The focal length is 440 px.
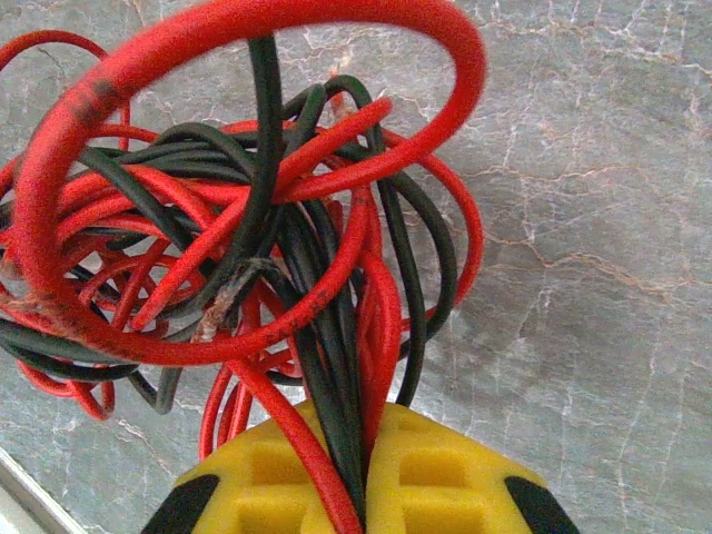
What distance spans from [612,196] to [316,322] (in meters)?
0.094

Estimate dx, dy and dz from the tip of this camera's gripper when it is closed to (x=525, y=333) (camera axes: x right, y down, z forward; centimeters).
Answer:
(4.9, -1.4, 3.5)

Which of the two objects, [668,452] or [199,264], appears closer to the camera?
[199,264]

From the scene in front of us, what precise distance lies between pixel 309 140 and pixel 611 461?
121 mm

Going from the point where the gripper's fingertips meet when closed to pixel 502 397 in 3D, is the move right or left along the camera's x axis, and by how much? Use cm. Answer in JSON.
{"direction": "right", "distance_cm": 4.3}

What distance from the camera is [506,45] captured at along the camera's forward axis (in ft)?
0.407

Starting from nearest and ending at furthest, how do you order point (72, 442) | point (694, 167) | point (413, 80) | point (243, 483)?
point (243, 483)
point (694, 167)
point (413, 80)
point (72, 442)

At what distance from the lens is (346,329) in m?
0.071

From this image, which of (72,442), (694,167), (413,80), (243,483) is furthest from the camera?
(72,442)

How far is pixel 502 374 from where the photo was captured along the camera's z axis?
0.132 m

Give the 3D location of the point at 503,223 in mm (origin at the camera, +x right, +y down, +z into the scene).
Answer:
(42, -12, 128)

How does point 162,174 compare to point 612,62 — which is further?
point 612,62

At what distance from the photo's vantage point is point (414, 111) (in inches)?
5.33

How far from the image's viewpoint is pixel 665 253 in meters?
0.114

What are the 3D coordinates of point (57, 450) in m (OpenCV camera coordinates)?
(-0.150, 0.092, 0.213)

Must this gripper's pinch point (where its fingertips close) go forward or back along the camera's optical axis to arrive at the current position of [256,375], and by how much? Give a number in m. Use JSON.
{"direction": "back", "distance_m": 0.027}

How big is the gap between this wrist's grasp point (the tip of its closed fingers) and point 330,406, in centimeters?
3.1

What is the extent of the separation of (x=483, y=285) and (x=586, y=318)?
30 mm

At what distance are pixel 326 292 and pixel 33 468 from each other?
0.245m

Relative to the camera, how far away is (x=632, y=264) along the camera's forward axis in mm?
117

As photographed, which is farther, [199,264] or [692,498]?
[692,498]

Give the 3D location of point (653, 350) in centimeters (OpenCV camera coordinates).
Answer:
(7.9, 2.4, 11.7)

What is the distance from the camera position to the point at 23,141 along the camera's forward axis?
20.4 cm

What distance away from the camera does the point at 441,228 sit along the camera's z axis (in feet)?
0.300

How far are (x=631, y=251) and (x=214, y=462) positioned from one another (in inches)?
4.46

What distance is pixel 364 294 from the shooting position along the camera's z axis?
0.259ft

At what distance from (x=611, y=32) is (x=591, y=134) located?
26 millimetres
